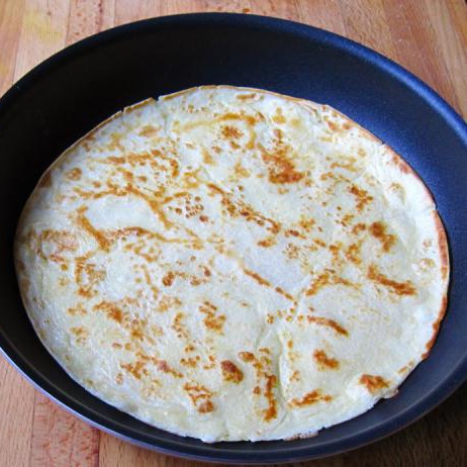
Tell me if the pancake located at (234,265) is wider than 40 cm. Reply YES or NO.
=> NO
